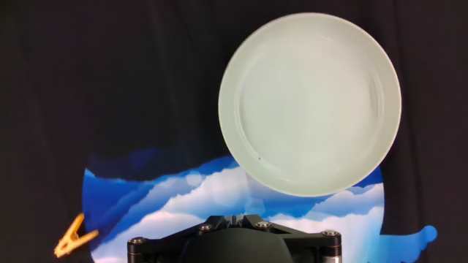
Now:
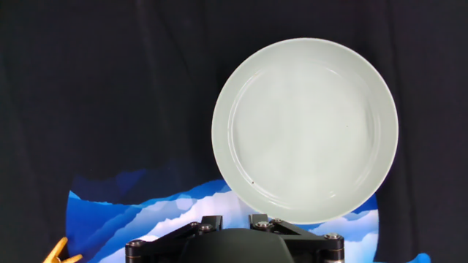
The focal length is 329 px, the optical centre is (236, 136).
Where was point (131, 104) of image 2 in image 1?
[140, 84]
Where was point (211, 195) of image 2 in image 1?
[220, 171]
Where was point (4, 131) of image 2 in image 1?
[21, 113]
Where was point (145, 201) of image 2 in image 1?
[157, 177]
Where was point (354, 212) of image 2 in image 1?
[359, 185]
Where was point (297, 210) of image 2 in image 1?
[303, 183]
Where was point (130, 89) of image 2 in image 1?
[139, 70]
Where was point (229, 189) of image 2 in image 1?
[237, 165]
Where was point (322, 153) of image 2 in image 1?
[327, 128]
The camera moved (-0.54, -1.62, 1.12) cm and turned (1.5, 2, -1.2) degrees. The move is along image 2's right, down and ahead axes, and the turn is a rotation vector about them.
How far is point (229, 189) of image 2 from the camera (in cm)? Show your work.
Match in image 1: (237, 165)
Lens distortion: small
With the camera's turn undone = (237, 165) rotated by (-1.5, -2, 1.2) degrees = (225, 174)
Disparity in y = 174 - 189 = -15 px
Pixels from centre = 174 - 136 = 38 px
Depth = (focal length · move down - pixels from centre · move ahead) / disparity = (329 · (-1.62) - 38 · 1.12) / (-15) = (-532.98 - 42.56) / (-15) = -575.54 / (-15) = 38.4 cm
